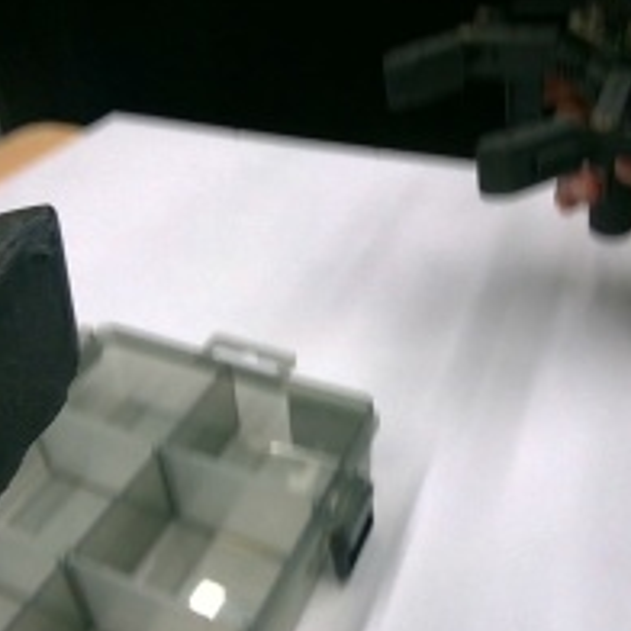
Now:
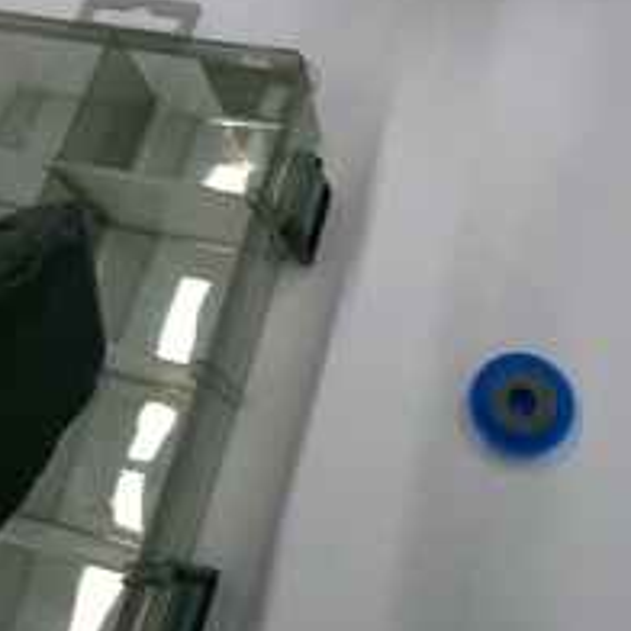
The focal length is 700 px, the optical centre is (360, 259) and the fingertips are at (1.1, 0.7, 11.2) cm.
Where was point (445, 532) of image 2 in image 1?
out of view
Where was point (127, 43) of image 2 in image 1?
[236, 372]
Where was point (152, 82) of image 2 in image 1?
[242, 408]
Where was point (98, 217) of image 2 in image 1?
[167, 509]
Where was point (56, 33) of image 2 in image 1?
[181, 359]
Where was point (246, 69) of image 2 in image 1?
[324, 407]
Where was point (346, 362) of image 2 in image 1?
out of view
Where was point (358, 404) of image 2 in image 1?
out of view
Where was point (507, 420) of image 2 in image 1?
out of view
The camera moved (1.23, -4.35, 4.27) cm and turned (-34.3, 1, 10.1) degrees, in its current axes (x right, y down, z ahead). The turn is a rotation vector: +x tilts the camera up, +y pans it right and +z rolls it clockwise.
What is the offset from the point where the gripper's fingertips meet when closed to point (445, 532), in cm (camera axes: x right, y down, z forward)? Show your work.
In image 1: out of view, so can't triangulate
Depth: about 18.9 cm
Right of the camera = (x - centre x) * depth / focal length = (445 - 360) * 18.9 / 700 = 2.3 cm
Down from the camera = (y - centre y) * depth / focal length = (532 - 259) * 18.9 / 700 = 7.4 cm
From the fingertips = (right, down, depth) - fingertips = (2.3, 7.4, 18.9) - (1.1, 0.7, 11.2) = (1.2, 6.7, 7.7) cm
Would closing now pinch that exact spot? no
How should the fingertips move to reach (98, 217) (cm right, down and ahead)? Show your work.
In image 1: (167, 509)
Lens distortion: small
Without the rotation = (167, 509) rotated by (34.3, -1, -10.1) degrees = (170, 109)
Shift in y = 109 - 217 = -108 px
Pixels from centre = 109 - 259 = -150 px
Depth = (focal length * move down - pixels from centre * move ahead) / shift = (700 * (-4.35) - (-150) * 4.27) / (-108) = (-3045 - (-640.5)) / (-108) = -2404.5 / (-108) = 22.3 cm
Right of the camera = (x - centre x) * depth / focal length = (98 - 360) * 22.3 / 700 = -8.3 cm
Down from the camera = (y - centre y) * depth / focal length = (217 - 259) * 22.3 / 700 = -1.3 cm
From the fingertips = (right, down, depth) - fingertips = (-8.3, -1.3, 22.3) - (1.1, 0.7, 11.2) = (-9.4, -2.0, 11.1) cm
Would closing now pinch that exact spot? no
